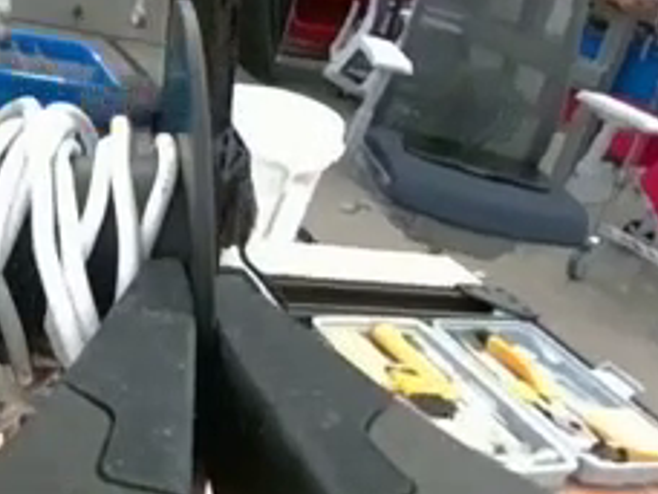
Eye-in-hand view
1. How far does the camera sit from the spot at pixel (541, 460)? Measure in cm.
Looks like 74.6 cm.
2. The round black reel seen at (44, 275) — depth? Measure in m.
Roughly 0.110 m from the viewpoint.
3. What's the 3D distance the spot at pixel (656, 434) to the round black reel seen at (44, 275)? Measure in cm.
approx 79.8 cm
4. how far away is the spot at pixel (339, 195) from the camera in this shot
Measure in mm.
The spot at pixel (339, 195) sits about 2689 mm away.
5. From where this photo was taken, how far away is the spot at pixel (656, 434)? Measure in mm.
About 841 mm from the camera.
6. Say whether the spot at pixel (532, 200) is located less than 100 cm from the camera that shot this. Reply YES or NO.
NO
